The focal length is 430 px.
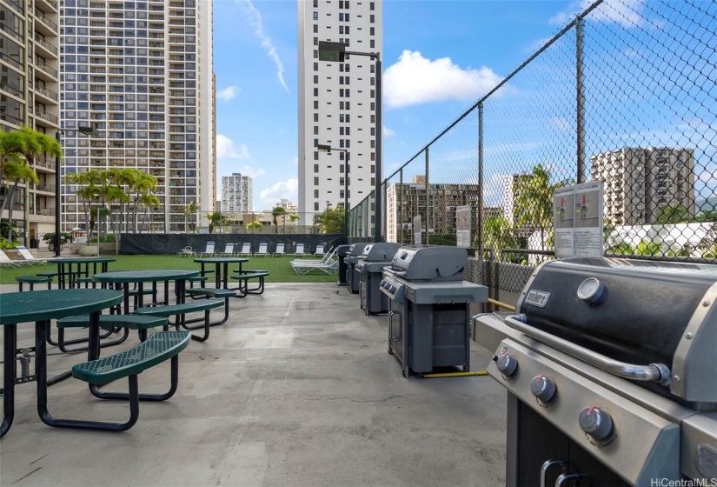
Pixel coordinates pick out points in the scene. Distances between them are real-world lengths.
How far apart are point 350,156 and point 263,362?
7041cm

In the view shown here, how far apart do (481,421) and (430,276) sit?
1.45 meters

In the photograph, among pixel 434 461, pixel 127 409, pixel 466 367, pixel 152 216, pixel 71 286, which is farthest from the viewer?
pixel 152 216

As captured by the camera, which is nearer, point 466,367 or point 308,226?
point 466,367

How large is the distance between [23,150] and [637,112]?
29692 mm

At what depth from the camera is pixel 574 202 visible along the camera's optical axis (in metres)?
3.00

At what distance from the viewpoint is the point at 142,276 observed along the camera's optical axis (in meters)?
5.65

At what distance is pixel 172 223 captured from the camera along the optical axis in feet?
105

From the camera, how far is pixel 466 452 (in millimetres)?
2752

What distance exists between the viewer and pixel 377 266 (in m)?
7.19

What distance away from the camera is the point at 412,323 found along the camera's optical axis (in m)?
4.23

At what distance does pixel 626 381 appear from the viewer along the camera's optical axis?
3.73 ft

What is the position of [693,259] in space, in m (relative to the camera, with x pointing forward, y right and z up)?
(2.44, 1.90, -0.09)

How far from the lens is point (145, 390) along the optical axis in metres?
3.83

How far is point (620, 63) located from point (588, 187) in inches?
32.7

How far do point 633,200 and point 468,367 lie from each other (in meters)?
2.34

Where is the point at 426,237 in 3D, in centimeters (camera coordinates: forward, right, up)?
(763, 120, 10)

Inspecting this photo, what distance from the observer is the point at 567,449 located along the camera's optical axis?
142 cm

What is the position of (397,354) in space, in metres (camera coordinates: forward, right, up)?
(4.71, 0.43, -1.21)

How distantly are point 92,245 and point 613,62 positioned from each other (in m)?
35.1

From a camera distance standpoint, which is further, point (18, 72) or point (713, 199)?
point (18, 72)

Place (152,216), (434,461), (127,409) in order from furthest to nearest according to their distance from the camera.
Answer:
(152,216)
(127,409)
(434,461)

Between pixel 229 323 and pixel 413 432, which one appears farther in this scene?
pixel 229 323
